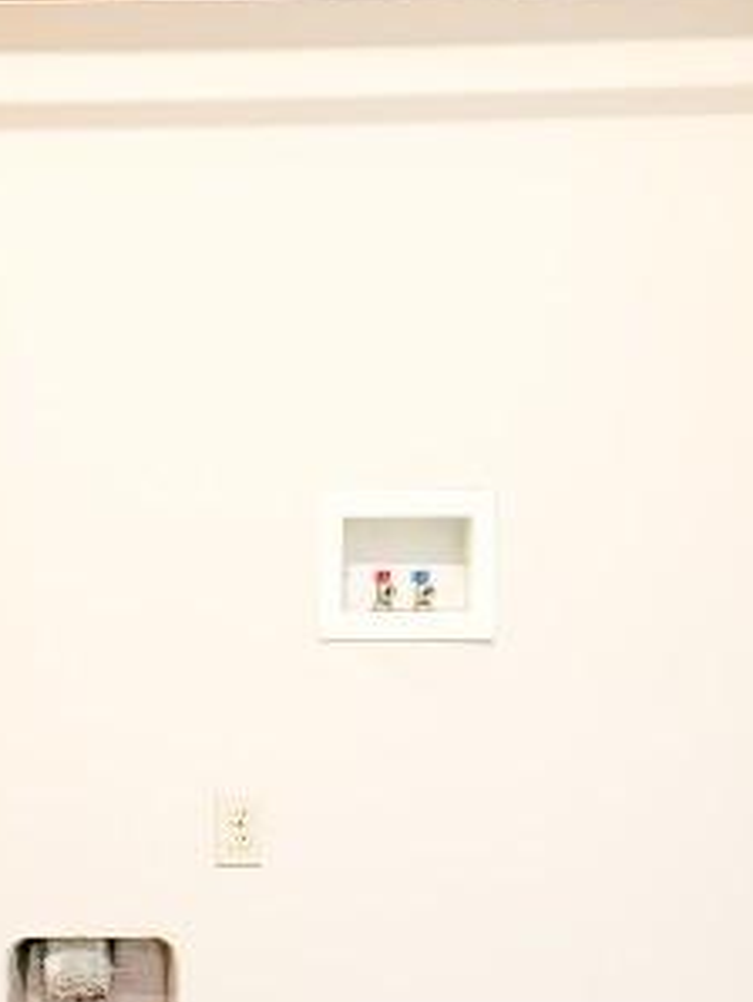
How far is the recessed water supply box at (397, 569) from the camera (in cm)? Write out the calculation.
Endpoints: (321, 570), (495, 570)
Real size ~ 26.2 cm
Size in pixels = 495 - 321 = 174 px
Focal length ~ 1660 px
Distance = focal length * real size / size in pixels = 1660 * 26.2 / 174 = 250.0 cm
